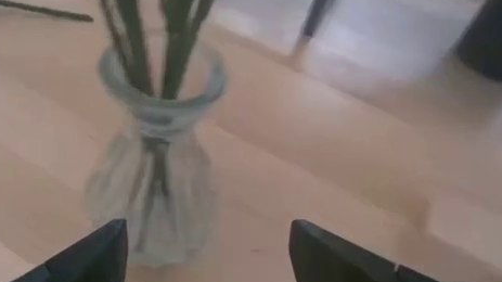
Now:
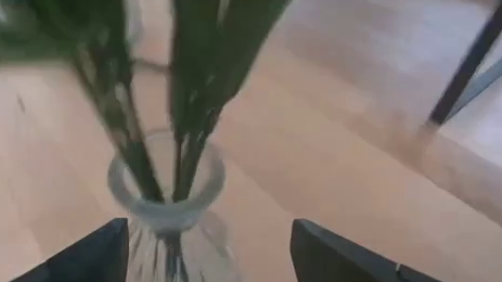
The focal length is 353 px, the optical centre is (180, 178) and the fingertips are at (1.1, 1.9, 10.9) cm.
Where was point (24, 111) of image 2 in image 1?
out of view
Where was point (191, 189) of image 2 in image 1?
[181, 88]
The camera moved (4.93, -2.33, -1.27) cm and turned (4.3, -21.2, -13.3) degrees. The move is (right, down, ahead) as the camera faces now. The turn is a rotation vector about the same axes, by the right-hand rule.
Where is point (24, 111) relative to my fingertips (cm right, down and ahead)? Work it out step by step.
In image 1: out of view, so can't triangulate
Depth by eye ≈ 31.0 cm
Right of the camera ≈ -13.9 cm
Down from the camera ≈ -6.0 cm
Offset = (right, down, depth) - fingertips = (-13.9, -6.0, 31.0) - (1.1, 1.9, 10.9) = (-15.0, -7.9, 20.1) cm
Is that point where the fingertips would close? no
